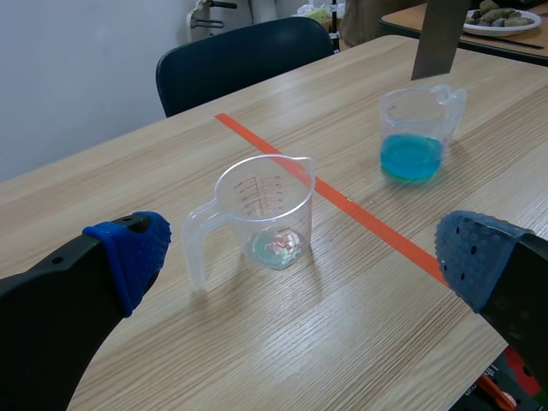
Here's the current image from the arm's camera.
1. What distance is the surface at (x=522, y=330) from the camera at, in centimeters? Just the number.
7.7
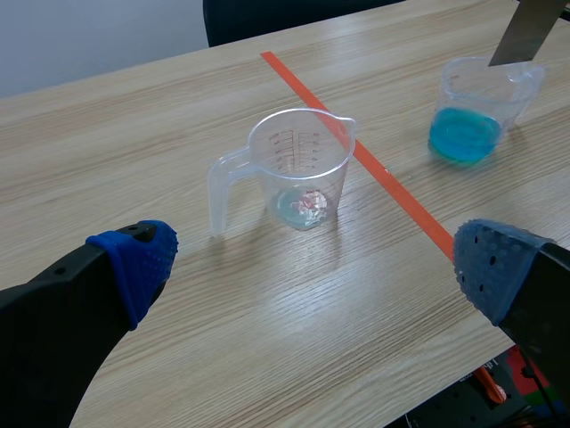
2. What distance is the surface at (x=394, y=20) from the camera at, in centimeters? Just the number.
66.3
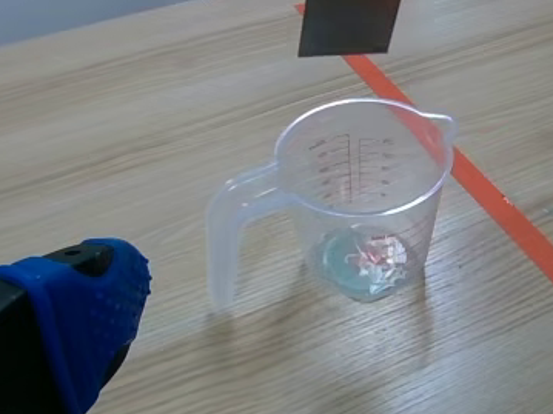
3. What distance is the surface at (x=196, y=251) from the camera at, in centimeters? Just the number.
39.7
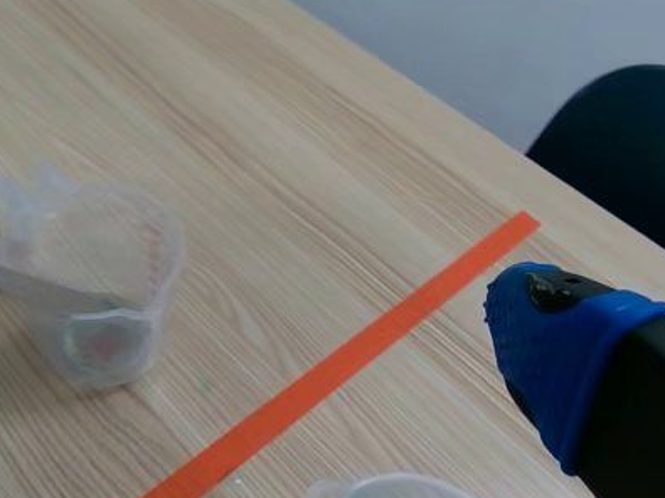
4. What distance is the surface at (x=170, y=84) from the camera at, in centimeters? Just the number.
57.8
